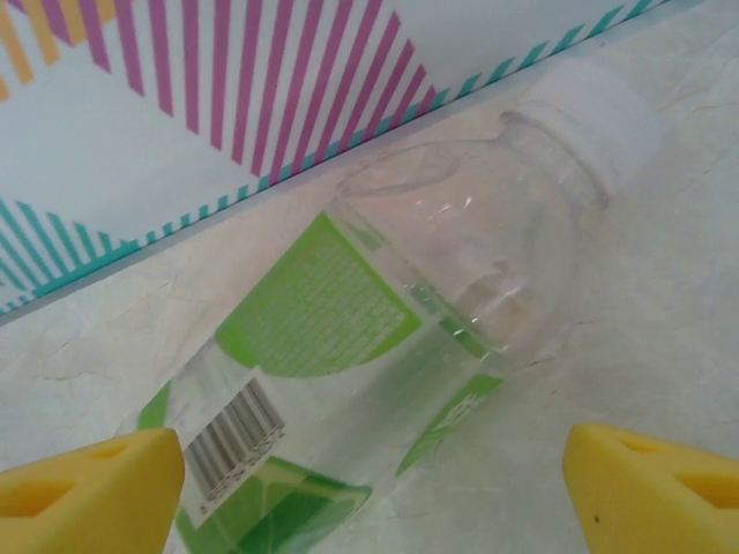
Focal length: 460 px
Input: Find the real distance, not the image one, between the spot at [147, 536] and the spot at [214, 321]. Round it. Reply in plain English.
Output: Best guess: 11 cm.
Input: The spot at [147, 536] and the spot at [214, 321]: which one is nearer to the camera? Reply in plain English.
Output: The closer one is the spot at [147, 536].
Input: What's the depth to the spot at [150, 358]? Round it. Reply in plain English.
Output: Approximately 20 cm.
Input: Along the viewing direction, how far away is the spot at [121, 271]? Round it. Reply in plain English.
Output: The camera is 22 cm from the spot at [121, 271].
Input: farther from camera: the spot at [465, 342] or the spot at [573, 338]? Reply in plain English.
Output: The spot at [573, 338] is deeper.
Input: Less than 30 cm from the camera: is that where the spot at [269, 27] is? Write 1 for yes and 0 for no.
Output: 1
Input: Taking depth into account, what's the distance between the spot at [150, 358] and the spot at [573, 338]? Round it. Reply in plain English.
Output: Straight line: 17 cm.
